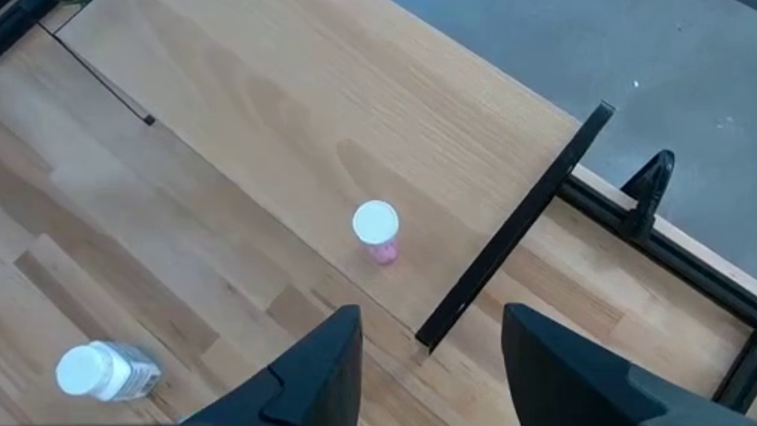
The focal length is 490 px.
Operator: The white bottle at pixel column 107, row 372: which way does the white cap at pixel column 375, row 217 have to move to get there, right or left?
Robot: Left.
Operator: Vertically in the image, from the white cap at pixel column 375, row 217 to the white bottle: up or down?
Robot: Down.
